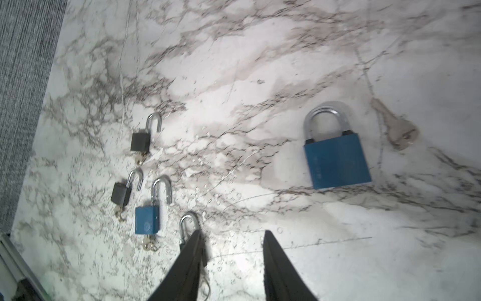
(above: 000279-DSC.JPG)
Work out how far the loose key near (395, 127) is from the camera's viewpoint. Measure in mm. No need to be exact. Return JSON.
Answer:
{"estimate_mm": 141}
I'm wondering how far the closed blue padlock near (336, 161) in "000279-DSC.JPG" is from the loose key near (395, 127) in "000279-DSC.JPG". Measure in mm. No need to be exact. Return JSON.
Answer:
{"estimate_mm": 56}
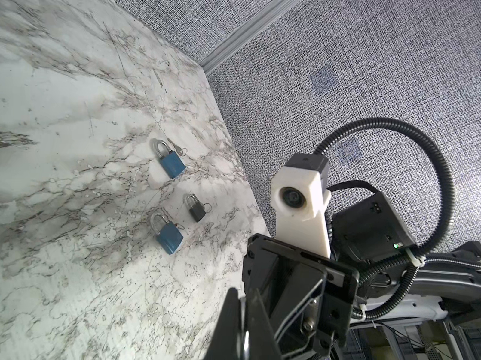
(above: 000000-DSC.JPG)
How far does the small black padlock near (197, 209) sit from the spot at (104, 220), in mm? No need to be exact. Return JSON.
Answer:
{"estimate_mm": 174}
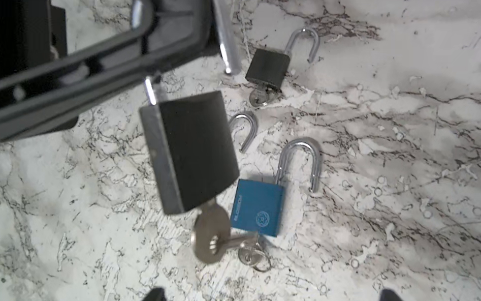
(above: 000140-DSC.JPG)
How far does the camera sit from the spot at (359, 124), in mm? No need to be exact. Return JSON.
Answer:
{"estimate_mm": 249}
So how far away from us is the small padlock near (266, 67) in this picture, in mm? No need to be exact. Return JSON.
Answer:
{"estimate_mm": 286}
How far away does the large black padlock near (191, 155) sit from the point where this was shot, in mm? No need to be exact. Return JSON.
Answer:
{"estimate_mm": 95}
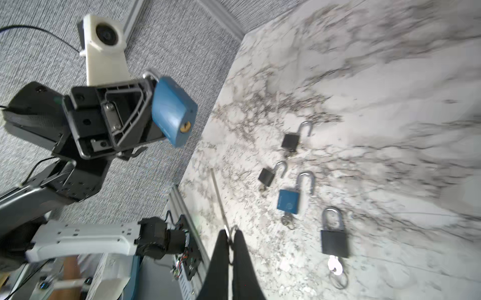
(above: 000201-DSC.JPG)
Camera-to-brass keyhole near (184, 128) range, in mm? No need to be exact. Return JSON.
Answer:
{"estimate_mm": 136}
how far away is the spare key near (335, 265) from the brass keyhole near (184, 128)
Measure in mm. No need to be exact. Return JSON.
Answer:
{"estimate_mm": 255}
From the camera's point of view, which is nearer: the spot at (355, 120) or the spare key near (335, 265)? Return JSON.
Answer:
{"estimate": "spare key near (335, 265)"}
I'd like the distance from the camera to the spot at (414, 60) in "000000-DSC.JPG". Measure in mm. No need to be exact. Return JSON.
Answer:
{"estimate_mm": 581}
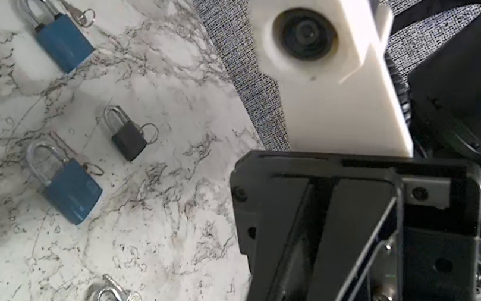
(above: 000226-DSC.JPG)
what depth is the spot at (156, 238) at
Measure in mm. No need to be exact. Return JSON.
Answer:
{"estimate_mm": 367}
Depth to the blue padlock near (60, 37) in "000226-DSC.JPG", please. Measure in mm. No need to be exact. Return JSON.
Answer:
{"estimate_mm": 339}
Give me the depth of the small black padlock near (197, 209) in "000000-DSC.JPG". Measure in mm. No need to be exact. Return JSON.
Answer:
{"estimate_mm": 404}
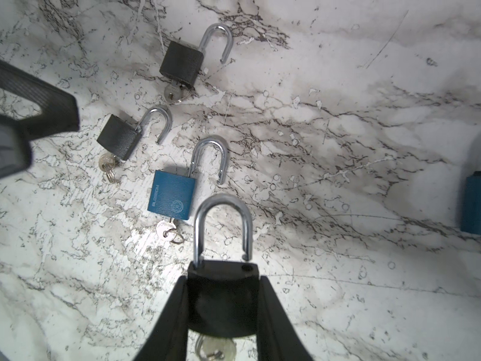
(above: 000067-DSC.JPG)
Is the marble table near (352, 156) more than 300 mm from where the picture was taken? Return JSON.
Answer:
{"estimate": false}
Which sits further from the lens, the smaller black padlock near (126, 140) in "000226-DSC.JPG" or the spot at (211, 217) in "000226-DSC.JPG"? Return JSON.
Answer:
{"estimate": "spot at (211, 217) in \"000226-DSC.JPG\""}
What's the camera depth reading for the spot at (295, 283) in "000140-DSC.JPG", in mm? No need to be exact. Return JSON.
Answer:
{"estimate_mm": 242}
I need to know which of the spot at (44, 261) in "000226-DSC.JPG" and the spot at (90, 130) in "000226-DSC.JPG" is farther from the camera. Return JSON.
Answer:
{"estimate": "spot at (90, 130) in \"000226-DSC.JPG\""}
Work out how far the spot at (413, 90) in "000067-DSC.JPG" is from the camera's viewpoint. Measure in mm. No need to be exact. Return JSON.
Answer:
{"estimate_mm": 170}
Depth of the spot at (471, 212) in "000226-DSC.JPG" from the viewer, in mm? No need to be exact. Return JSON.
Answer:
{"estimate_mm": 151}
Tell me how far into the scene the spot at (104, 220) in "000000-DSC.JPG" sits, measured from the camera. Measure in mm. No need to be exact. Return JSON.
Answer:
{"estimate_mm": 251}
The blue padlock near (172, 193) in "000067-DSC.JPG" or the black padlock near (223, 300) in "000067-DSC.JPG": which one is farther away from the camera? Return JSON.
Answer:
{"estimate": "blue padlock"}
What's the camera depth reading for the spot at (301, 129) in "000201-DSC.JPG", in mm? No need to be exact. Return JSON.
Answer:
{"estimate_mm": 346}
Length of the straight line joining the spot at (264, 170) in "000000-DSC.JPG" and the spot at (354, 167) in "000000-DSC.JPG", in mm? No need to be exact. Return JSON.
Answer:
{"estimate_mm": 302}
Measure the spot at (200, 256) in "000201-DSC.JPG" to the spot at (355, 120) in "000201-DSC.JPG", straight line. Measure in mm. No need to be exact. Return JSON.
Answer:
{"estimate_mm": 458}
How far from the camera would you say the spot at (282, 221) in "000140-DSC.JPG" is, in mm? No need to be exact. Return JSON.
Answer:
{"estimate_mm": 257}
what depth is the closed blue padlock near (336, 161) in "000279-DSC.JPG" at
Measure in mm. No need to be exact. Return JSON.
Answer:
{"estimate_mm": 143}
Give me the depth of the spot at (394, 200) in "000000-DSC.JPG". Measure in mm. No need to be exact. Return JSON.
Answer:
{"estimate_mm": 629}
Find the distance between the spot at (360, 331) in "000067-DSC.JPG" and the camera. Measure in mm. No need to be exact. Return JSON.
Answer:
{"estimate_mm": 171}
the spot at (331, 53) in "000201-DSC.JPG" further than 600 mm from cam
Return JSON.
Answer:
{"estimate": false}
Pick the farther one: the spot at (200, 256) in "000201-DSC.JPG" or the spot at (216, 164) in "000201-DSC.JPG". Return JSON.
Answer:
{"estimate": "spot at (216, 164) in \"000201-DSC.JPG\""}
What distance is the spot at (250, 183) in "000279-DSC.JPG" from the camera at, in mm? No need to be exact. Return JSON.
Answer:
{"estimate_mm": 189}
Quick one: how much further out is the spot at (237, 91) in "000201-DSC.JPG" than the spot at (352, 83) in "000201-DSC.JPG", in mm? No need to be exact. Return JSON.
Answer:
{"estimate_mm": 313}
